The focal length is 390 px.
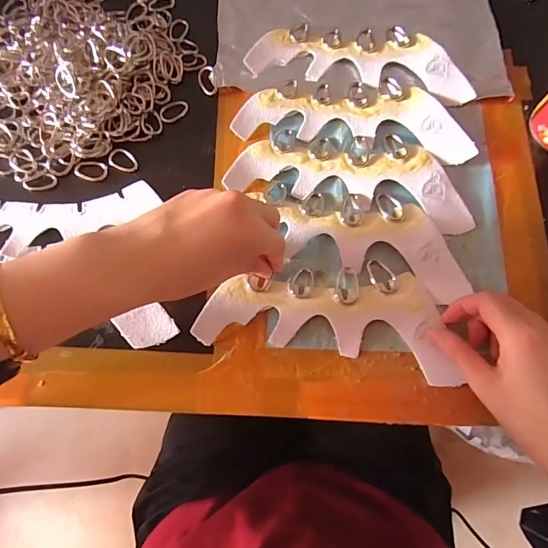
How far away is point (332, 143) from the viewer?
372 millimetres

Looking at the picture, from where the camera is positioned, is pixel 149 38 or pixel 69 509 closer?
pixel 149 38

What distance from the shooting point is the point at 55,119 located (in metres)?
0.35

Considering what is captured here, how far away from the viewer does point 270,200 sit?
1.150 feet

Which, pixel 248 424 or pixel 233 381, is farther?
pixel 248 424

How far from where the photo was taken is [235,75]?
15.40 inches

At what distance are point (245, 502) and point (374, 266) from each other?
0.27 m

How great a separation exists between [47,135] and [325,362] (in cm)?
32.0

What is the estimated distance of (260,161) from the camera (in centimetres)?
36.0

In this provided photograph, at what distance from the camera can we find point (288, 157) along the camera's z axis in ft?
1.19

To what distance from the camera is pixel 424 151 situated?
1.202ft

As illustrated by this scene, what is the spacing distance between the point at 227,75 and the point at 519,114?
29.2 centimetres

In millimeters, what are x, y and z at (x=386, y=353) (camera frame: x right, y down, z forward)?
(91, 65, 317)

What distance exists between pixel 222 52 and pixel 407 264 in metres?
0.28

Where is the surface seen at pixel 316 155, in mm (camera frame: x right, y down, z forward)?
(39, -111, 365)

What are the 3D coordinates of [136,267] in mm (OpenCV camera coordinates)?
(-81, -4, 231)

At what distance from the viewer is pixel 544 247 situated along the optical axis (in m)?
0.35

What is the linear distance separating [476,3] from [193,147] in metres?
0.35

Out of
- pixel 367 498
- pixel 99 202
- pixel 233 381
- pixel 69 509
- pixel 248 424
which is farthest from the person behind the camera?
pixel 69 509

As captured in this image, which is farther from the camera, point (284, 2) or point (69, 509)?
point (69, 509)

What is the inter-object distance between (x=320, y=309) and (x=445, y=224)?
0.14 metres

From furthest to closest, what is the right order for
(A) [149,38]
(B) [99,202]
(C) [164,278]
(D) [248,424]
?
(D) [248,424]
(A) [149,38]
(B) [99,202]
(C) [164,278]

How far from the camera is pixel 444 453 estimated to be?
978 millimetres
